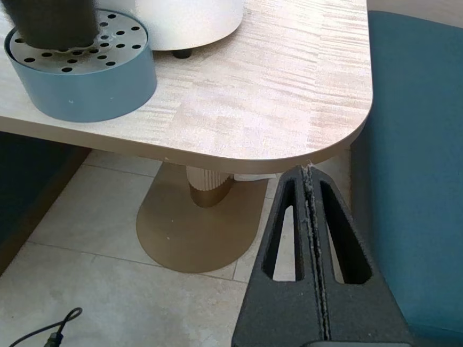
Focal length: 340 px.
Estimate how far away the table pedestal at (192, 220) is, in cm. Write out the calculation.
Real span ≈ 39.4 cm
Endpoints: (138, 211), (256, 231)
Span in pixels = √((256 - 138)² + (231 - 211)²) = 120 px
Distance = focal length × real span / span in pixels = 340 × 39.4 / 120 = 111.6 cm
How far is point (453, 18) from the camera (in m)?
1.311
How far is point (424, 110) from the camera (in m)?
0.869
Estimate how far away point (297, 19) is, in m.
0.484
